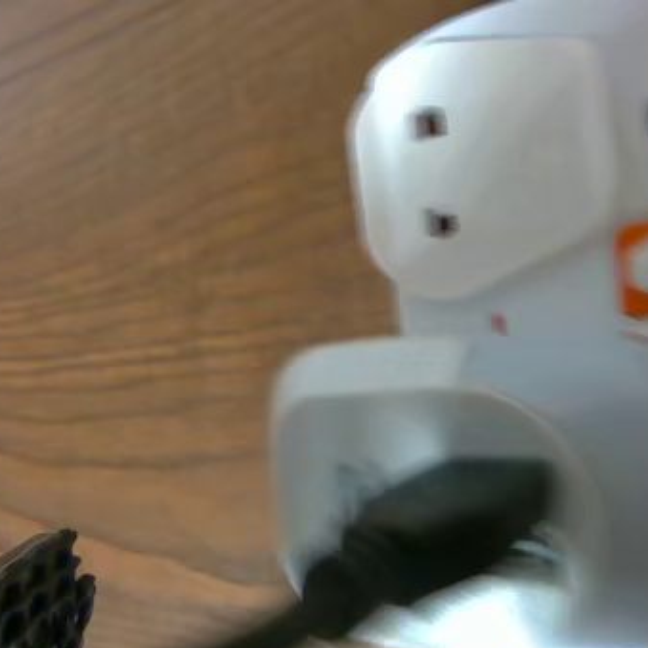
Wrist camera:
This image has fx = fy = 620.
wrist cam: the white adapter located at 562,146 above or below the jaws' center line, how far
Measure in millimeters.

up by 58

Determine if the white adapter located at 562,146 is positioned left of the end effector. Reply YES or NO.

NO

With 20 millimetres more along my pointing direction, would I still be short of the white adapter located at 562,146? Reply YES or NO.

YES

